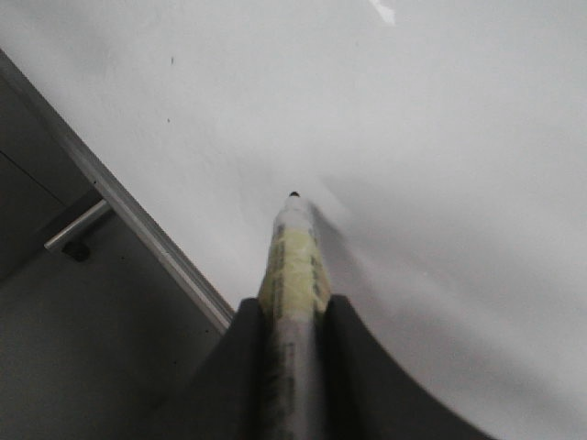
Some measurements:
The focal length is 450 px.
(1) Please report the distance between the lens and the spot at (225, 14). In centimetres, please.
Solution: 23 centimetres.
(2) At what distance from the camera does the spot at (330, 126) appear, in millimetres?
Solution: 201 millimetres.
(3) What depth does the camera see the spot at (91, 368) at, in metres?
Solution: 1.11 metres.
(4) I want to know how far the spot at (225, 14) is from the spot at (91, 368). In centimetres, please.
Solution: 110 centimetres.
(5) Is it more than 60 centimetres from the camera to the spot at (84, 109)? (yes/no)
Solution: No.
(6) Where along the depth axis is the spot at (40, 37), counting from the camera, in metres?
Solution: 0.35 metres.
